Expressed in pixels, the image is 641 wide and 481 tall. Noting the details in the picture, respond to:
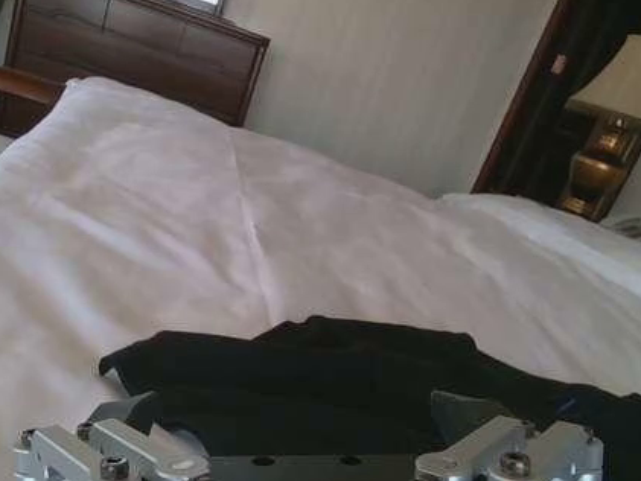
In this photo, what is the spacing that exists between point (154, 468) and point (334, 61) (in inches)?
136.54

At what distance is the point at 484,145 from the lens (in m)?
3.786

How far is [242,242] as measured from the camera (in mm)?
611

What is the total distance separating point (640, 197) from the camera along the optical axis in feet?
8.530

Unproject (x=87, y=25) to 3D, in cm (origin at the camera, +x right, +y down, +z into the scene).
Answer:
(-105.3, -97.5, 266.8)

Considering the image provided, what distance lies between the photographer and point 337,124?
354.7 cm

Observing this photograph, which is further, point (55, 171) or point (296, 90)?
point (296, 90)

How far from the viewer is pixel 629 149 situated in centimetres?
262.6

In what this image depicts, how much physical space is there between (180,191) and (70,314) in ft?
1.235

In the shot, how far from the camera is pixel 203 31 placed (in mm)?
2793

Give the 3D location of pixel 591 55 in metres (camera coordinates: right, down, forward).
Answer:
(1.487, -1.018, 3.509)

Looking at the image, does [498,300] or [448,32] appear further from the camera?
[448,32]

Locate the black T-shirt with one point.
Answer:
(413, 373)

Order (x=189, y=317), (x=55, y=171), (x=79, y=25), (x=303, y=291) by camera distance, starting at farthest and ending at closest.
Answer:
(x=79, y=25) → (x=55, y=171) → (x=303, y=291) → (x=189, y=317)

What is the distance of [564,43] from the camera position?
3.527 meters

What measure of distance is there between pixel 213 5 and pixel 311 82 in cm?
67.3

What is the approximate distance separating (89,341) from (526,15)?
3730 mm

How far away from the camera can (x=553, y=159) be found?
12.033 feet
